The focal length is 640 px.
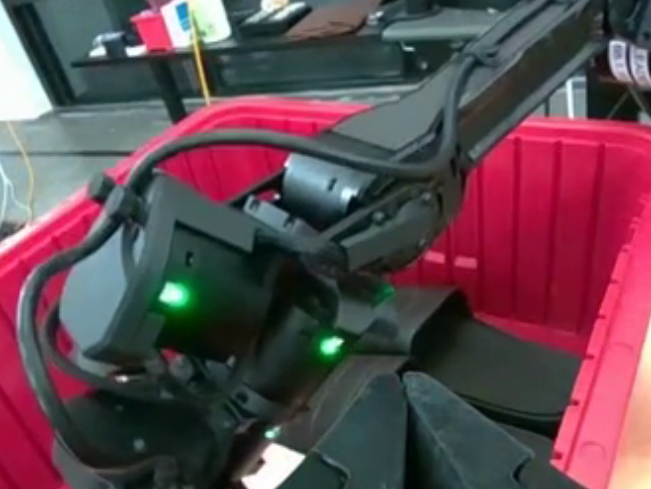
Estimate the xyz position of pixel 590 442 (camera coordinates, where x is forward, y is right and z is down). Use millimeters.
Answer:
(257, 110, 82)

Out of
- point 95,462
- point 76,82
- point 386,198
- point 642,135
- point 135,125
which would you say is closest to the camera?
point 95,462

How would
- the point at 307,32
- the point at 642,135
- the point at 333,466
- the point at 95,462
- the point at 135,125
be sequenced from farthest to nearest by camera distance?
the point at 135,125 > the point at 307,32 > the point at 642,135 > the point at 95,462 > the point at 333,466

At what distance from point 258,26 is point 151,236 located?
226.8 cm

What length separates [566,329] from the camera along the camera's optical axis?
1.920 ft

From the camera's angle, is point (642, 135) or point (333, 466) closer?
point (333, 466)

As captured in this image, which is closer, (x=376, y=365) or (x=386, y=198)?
(x=386, y=198)

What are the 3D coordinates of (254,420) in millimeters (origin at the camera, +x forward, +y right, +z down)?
(308, -35, 86)

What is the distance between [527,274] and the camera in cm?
58.1

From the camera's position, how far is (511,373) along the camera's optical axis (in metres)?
0.518

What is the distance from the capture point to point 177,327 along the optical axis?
0.262 m

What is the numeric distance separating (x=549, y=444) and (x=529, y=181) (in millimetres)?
214

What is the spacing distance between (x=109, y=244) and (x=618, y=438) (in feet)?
0.745

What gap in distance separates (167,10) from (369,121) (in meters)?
2.290

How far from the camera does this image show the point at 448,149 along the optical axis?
0.317 meters

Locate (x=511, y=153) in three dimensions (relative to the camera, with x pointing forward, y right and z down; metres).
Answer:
(0.533, 0.154, -0.075)

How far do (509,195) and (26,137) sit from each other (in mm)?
4717

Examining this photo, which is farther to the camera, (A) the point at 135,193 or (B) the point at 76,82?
(B) the point at 76,82

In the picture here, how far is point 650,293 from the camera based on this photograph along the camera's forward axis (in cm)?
32.9

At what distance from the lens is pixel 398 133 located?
0.326 metres

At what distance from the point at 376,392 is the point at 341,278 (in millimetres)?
217

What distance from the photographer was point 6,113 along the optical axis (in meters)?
5.074

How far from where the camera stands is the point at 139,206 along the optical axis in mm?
263
